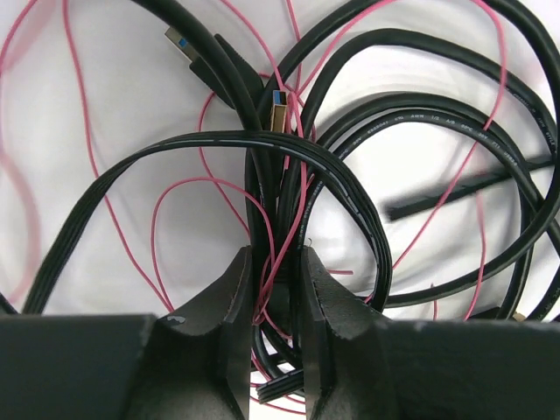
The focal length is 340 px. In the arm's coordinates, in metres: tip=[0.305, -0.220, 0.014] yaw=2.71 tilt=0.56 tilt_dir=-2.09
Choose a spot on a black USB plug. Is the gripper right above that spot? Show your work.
Black USB plug: at (254, 82)
Where the gripper would land: (277, 250)
Gap right in the picture ≈ -0.008 m
Gap up in the picture ≈ 0.070 m
Picture right, in the arm's axes = (cos(yaw), sin(yaw)) = (cos(2.71), sin(2.71)) = (-0.908, 0.418)
Picture up, in the arm's axes = (-sin(yaw), cos(yaw)) = (-0.418, -0.908)
Move = gap right × picture right + gap up × picture up = -0.008 × (-0.908, 0.418) + 0.070 × (-0.418, -0.908) = (-0.022, -0.067) m
Goal = tip + move = (0.305, -0.220) + (-0.022, -0.067) = (0.283, -0.287) m
Length of the move = √((-0.022)² + (-0.067)²) = 0.071 m
Lined up (within 0.02 m)? 0.071 ≥ 0.02, so no
